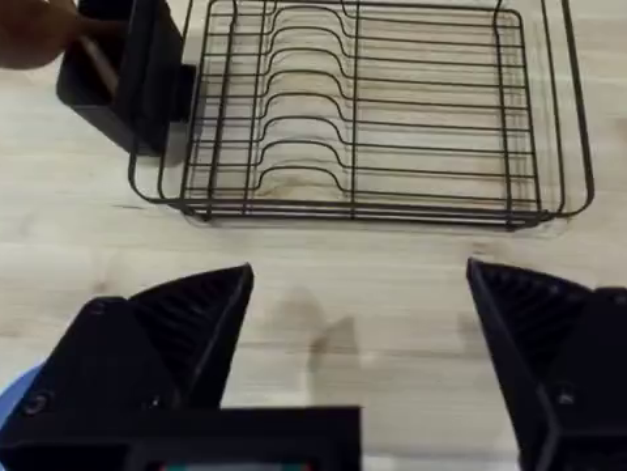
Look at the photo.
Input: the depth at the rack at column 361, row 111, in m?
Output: 0.531 m.
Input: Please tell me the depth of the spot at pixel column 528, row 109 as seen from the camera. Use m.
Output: 0.520 m.
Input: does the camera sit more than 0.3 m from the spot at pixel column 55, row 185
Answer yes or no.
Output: Yes.
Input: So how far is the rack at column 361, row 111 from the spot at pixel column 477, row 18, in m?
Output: 0.192 m.
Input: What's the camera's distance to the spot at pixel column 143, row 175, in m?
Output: 0.523 m.
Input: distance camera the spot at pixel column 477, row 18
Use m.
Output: 0.560 m.
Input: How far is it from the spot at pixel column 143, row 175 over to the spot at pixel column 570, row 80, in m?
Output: 0.491 m.
